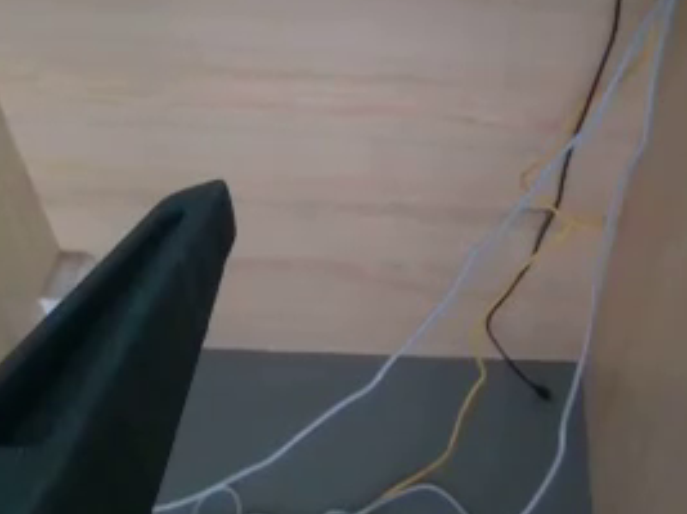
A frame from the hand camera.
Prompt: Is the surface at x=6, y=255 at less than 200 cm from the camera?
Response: yes

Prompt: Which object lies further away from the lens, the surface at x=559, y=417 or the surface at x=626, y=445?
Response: Looks like the surface at x=559, y=417.

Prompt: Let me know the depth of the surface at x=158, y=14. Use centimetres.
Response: Looks like 93.0 cm.

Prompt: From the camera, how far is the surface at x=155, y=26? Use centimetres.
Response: Its depth is about 94.2 cm.

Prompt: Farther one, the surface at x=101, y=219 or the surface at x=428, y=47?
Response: That's the surface at x=101, y=219.

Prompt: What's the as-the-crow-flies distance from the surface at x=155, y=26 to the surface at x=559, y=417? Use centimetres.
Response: I get 73.8 cm.

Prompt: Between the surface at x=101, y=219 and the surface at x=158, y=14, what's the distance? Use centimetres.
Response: Roughly 33.7 cm.

